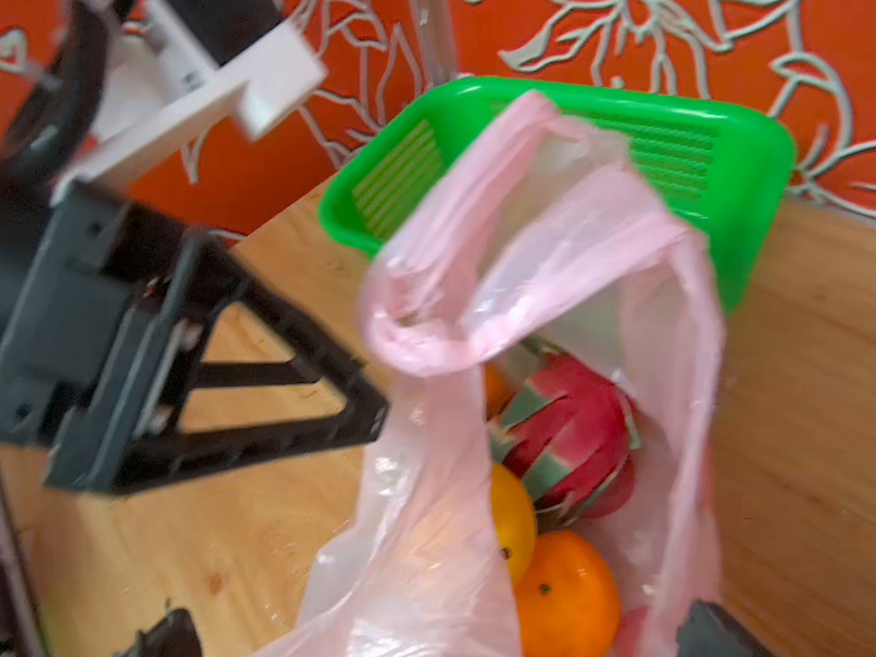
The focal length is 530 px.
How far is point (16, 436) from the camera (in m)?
0.130
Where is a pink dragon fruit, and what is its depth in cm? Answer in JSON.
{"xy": [564, 438], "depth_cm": 32.7}
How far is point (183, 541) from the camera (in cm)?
42.8
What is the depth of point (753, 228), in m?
0.374
